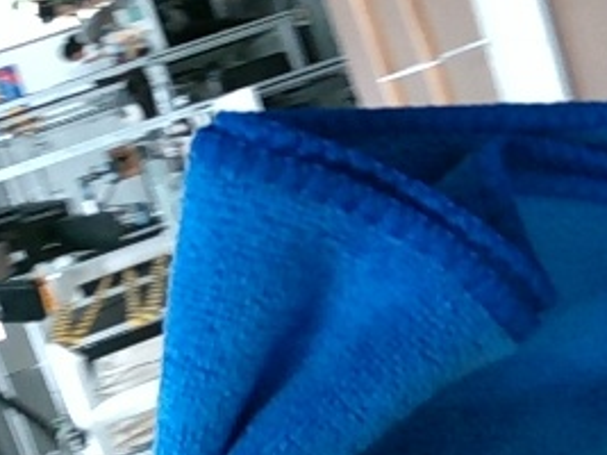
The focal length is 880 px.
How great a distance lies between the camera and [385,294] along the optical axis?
14.1cm

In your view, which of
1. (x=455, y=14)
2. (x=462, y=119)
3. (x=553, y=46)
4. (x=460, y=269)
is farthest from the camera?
(x=455, y=14)

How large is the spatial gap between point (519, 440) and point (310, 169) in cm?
7.2

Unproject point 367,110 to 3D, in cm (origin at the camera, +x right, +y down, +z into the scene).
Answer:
(1.1, -2.1, 15.7)

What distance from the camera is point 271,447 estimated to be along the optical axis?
5.64 inches

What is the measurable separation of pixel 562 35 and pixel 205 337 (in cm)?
65.6

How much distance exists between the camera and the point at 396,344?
0.462 feet

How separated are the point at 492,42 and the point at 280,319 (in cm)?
74.0

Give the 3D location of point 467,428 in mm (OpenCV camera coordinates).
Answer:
(30, 38, 166)

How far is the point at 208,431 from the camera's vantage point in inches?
5.64

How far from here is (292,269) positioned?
14.0cm

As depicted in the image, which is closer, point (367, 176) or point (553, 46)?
point (367, 176)

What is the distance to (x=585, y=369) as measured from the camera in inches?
6.62

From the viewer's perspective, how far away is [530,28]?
758 mm

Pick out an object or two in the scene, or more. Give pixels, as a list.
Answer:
- towel (446, 399)

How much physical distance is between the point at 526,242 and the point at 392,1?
953mm

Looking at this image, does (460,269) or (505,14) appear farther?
(505,14)

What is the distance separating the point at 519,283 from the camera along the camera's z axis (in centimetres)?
13.6
